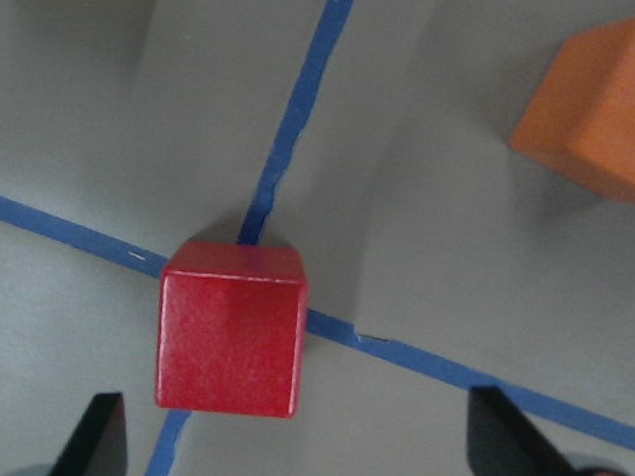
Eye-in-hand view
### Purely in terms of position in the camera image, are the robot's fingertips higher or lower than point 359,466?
higher

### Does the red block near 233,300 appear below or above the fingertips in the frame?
above

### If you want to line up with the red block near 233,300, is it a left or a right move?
left

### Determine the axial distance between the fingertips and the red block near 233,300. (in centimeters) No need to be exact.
roughly 3 cm

